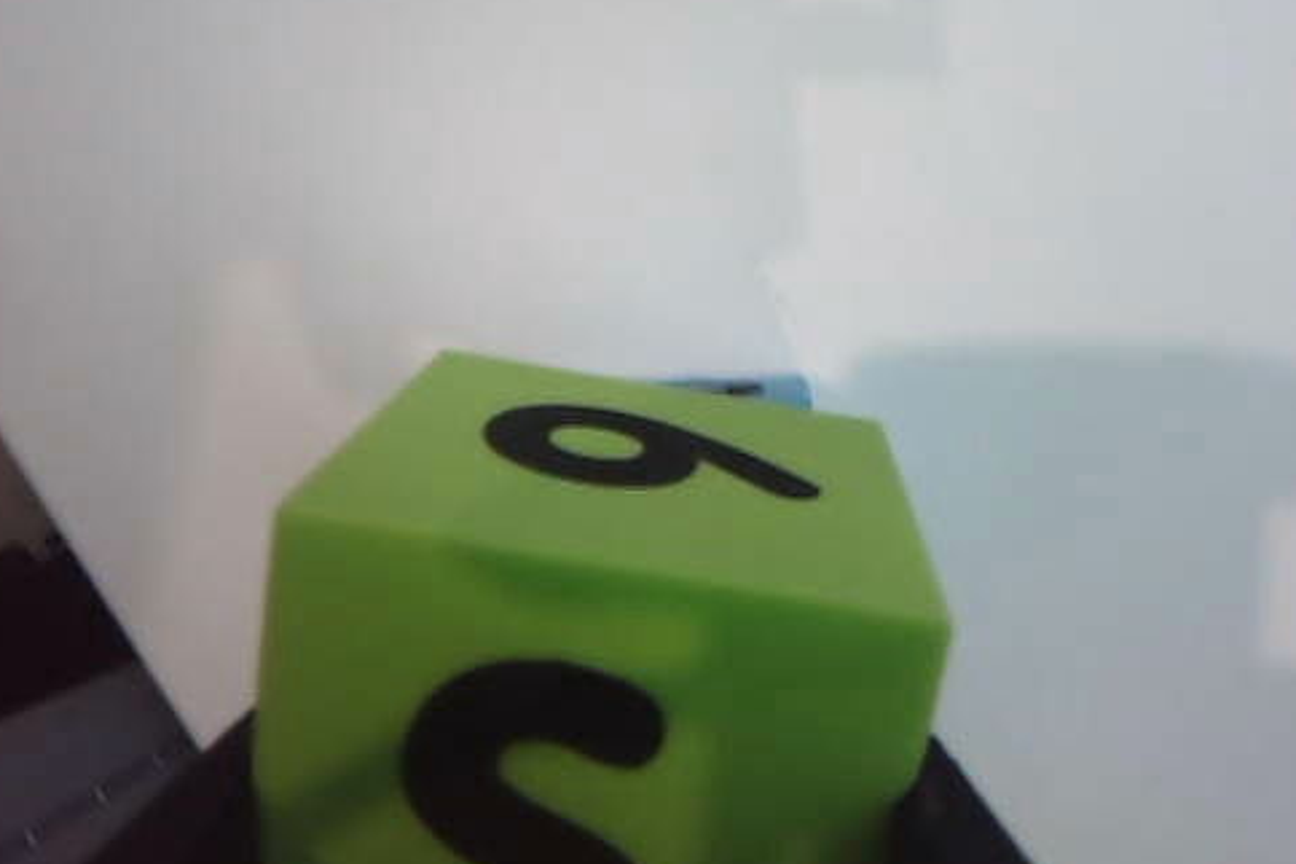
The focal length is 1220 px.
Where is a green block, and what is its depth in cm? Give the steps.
Location: (602, 658)
Opposite edges: (266, 639), (945, 639)
Apparent span = 945 - 266 = 679 px
True span ~ 5.4 cm
Distance = focal length * true span / apparent span = 1220 * 5.4 / 679 = 9.7 cm
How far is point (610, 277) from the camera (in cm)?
23.0
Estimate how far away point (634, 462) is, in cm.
12.0
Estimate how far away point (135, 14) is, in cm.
23.6
